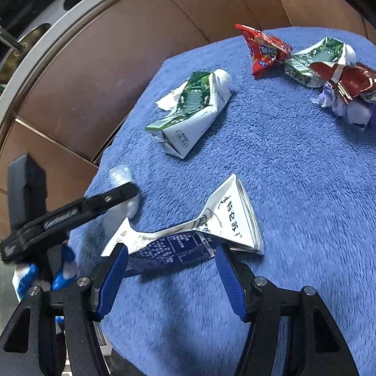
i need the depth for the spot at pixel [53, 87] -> 316 mm
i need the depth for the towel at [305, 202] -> 115 mm
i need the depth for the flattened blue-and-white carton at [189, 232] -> 120 mm
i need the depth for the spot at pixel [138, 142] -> 293 mm
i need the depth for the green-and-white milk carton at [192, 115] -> 178 mm
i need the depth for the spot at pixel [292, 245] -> 108 mm
